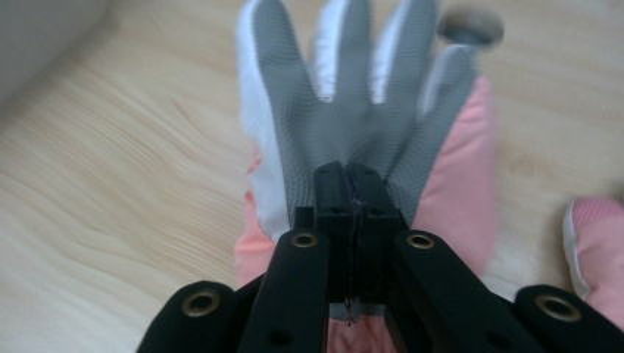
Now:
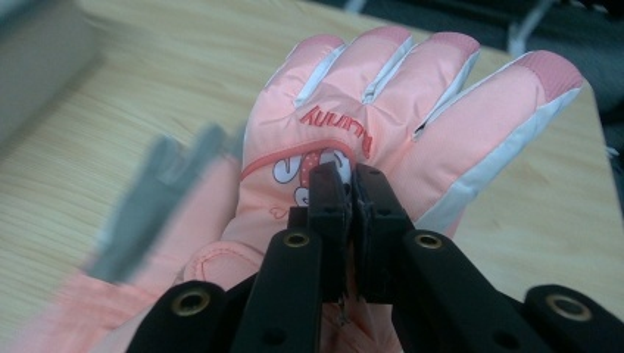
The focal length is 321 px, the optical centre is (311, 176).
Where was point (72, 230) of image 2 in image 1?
[28, 246]
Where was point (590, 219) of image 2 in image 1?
out of view
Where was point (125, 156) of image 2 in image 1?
[110, 152]
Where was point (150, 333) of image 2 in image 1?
on the gripper
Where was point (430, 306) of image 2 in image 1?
on the gripper
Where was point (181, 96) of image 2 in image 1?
[193, 74]
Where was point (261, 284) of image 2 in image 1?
on the gripper
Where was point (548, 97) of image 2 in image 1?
moved
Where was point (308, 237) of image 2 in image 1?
on the gripper
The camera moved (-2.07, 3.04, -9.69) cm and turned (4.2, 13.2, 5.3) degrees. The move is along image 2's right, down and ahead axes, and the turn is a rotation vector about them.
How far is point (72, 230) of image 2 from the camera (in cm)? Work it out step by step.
Match in image 1: (28, 246)
Lens distortion: small
With the camera's turn undone = (28, 246) rotated by (-4.2, -13.2, -5.3) degrees = (-139, 335)
Disparity in x = -139 - 72 = -211 px
Pixels from centre = -139 - 311 = -450 px
Depth = (focal length · move right - pixels from centre · move ahead) / disparity = (321 · (-2.07) - (-450) · (-9.69)) / (-211) = (-664.47 - 4360.5) / (-211) = -5024.97 / (-211) = 23.8 cm
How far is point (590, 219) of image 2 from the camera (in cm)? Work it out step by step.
Match in image 1: out of view, so can't triangulate
Depth ≈ 27.7 cm
